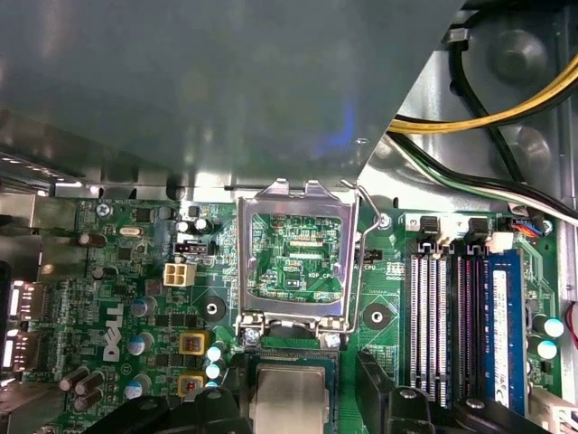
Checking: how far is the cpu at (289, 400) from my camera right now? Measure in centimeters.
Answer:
15.3 centimetres
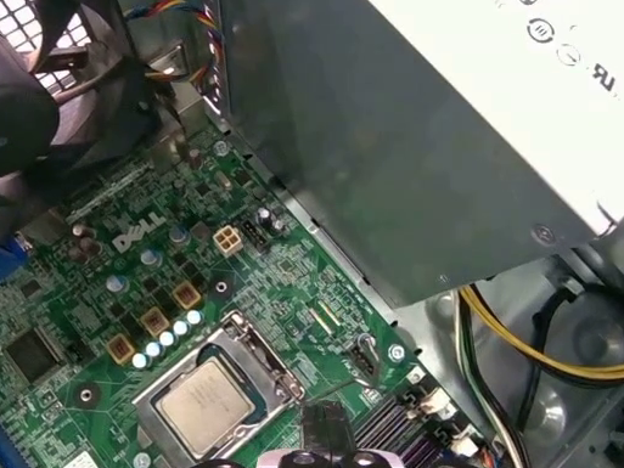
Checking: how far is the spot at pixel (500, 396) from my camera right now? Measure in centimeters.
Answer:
23.9 centimetres
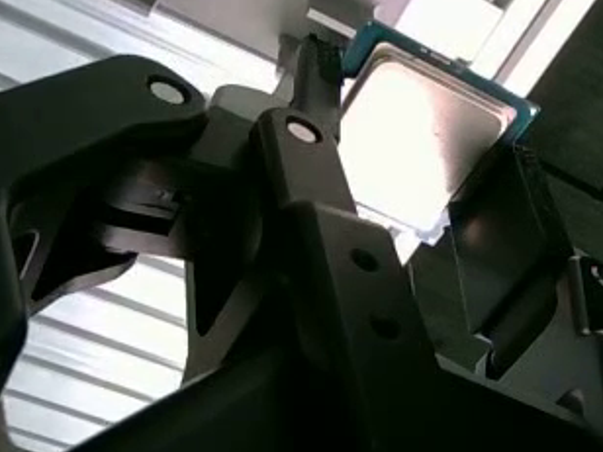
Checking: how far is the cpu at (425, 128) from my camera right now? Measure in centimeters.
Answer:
14.3 centimetres
